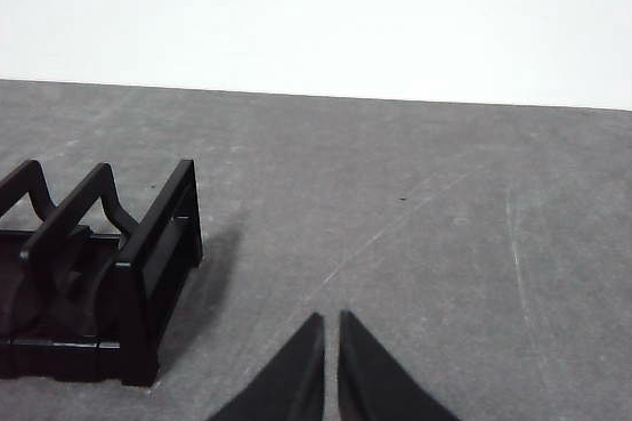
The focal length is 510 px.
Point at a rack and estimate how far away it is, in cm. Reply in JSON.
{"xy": [128, 277], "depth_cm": 23.3}
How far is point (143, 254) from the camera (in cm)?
24.4
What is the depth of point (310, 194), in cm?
45.5
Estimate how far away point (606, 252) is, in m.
0.396
